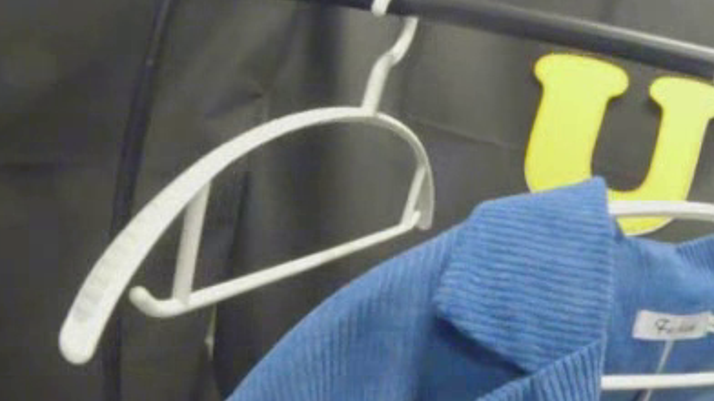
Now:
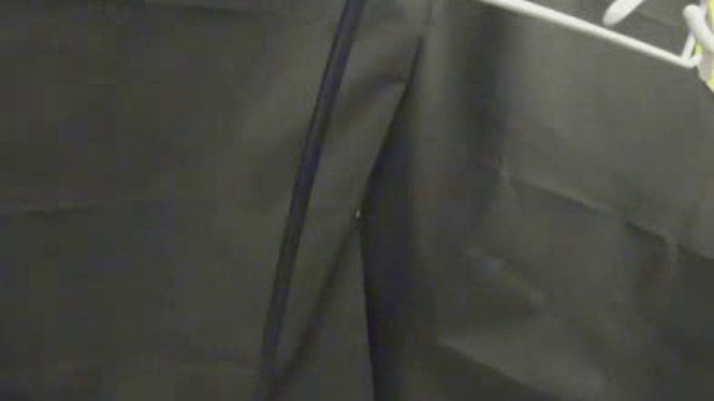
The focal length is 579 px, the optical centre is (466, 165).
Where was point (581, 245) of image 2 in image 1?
hidden
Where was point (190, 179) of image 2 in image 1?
[31, 333]
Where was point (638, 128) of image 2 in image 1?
hidden
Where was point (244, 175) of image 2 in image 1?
hidden
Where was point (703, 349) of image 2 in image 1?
out of view
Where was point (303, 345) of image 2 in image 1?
out of view
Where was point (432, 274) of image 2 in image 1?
out of view
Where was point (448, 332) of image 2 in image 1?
out of view
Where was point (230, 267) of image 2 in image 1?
out of view
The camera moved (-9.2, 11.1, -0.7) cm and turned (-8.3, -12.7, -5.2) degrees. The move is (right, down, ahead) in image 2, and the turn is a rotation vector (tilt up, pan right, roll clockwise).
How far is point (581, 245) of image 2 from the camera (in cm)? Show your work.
Same point in image 1: hidden, so can't triangulate
Depth by eye ≈ 100.4 cm
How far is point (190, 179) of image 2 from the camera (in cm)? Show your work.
Same point in image 1: (31, 333)
Lens distortion: too large to triangulate
Depth by eye ≈ 90.0 cm
